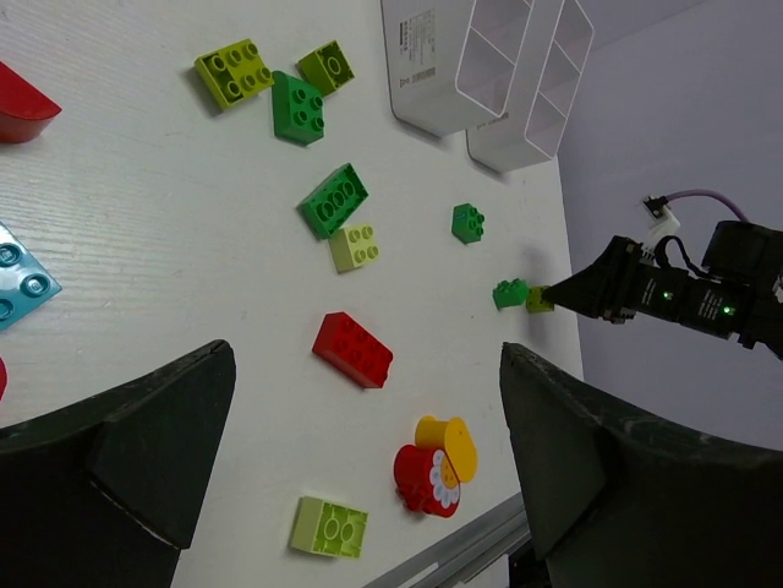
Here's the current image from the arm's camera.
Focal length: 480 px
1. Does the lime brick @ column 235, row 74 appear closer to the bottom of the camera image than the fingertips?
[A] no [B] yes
A
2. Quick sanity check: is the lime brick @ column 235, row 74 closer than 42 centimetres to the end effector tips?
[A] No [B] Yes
B
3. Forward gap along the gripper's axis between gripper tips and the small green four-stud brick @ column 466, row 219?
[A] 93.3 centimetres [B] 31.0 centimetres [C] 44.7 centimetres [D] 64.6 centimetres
B
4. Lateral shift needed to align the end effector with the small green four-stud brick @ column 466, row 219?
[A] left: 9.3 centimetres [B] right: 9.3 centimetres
B
